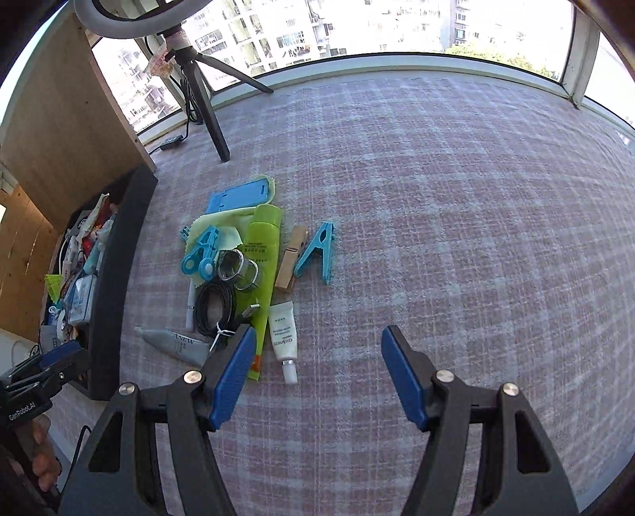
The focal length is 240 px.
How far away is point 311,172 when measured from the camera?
0.836 ft

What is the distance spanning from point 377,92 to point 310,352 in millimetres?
364

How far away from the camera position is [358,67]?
1.049ft

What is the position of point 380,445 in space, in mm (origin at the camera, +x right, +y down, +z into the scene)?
(48, 139, 145)

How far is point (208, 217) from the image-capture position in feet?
0.72

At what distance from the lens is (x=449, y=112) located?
0.26 meters

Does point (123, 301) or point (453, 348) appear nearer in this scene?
point (453, 348)

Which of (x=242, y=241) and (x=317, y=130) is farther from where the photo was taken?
(x=317, y=130)

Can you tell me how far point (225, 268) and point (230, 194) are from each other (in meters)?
0.12

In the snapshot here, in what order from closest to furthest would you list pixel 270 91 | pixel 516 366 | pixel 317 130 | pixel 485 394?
1. pixel 485 394
2. pixel 516 366
3. pixel 317 130
4. pixel 270 91

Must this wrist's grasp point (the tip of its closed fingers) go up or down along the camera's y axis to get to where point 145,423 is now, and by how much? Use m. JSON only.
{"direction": "down", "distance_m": 0.018}

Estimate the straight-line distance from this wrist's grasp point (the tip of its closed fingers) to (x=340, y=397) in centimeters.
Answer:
7.8

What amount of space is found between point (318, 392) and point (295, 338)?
4.7 cm

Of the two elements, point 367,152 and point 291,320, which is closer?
point 291,320

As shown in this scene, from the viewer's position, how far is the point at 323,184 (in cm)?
24.5

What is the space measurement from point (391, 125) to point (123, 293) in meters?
0.42

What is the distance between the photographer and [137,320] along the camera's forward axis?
0.24 metres

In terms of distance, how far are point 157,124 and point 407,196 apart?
0.55 metres

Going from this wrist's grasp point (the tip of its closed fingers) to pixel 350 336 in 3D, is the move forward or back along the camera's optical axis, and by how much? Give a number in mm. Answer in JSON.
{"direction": "forward", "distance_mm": 55}

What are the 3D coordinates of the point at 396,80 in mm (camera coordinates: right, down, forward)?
(130, -308, 306)

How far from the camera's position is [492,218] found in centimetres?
19.2

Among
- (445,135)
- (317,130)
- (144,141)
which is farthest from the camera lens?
(144,141)

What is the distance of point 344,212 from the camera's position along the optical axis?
227 millimetres

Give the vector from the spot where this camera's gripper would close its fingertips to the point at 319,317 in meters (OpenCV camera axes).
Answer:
(0.000, 0.006, 0.066)

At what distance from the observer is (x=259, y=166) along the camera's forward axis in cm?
27.7

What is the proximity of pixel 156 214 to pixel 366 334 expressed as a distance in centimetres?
32.4

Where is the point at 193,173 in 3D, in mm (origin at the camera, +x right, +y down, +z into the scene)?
(-185, -136, 309)
